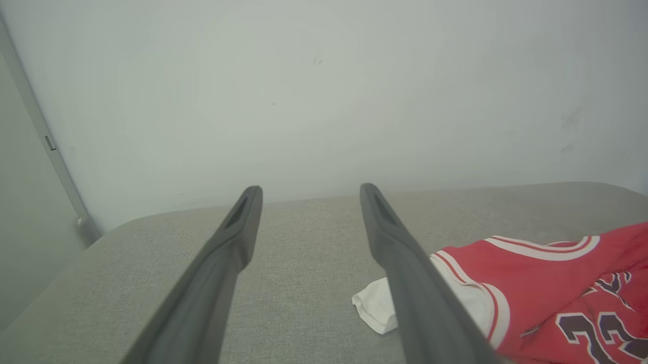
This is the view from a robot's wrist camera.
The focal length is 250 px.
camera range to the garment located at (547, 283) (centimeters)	23.6
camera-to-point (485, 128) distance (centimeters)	66.4
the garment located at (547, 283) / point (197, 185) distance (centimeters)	68.9
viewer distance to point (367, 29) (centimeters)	54.3
